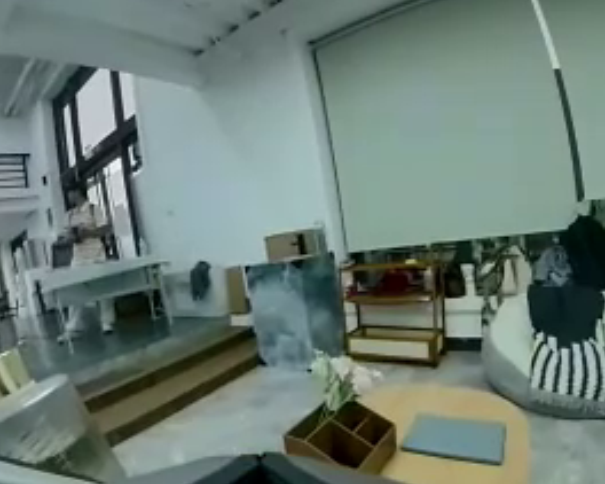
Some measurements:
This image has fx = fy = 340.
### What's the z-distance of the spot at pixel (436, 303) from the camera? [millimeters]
2141 millimeters, roughly.

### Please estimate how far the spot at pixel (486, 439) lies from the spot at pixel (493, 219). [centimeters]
I get 186.0 centimeters.

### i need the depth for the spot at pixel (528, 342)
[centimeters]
That's 156.8 centimeters.

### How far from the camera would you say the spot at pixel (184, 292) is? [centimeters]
That's 349.7 centimeters.

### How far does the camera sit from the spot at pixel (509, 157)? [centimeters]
Somewhere near 208.5 centimeters.

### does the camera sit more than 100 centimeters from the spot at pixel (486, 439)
no

